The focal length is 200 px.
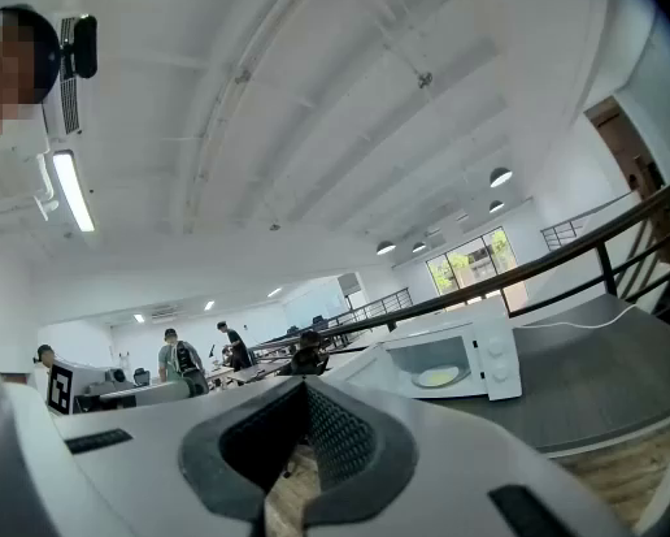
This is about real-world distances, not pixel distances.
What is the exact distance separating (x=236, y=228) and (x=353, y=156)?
2.817 meters

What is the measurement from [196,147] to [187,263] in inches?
86.24

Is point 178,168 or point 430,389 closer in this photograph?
point 430,389

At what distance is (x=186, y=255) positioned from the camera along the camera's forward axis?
3.111m

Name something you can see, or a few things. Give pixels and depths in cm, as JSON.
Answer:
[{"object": "plate", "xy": [440, 376], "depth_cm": 64.2}]

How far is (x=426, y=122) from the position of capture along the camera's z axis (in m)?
3.180

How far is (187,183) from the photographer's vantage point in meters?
2.242

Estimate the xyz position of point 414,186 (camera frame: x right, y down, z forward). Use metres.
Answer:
(2.155, -2.181, 4.996)

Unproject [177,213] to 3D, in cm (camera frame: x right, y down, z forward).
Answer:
(-261.4, -97.6, 263.5)

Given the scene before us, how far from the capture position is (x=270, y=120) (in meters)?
2.219

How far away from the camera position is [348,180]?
13.683 feet

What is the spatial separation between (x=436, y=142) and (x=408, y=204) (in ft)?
7.057

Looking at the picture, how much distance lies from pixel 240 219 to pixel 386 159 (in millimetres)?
3302

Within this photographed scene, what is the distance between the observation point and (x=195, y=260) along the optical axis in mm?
3206

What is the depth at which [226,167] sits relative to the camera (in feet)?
8.494

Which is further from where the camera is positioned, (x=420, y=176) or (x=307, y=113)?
(x=420, y=176)

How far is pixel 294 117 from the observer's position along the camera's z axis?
7.662 ft

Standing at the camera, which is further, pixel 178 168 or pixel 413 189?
pixel 413 189
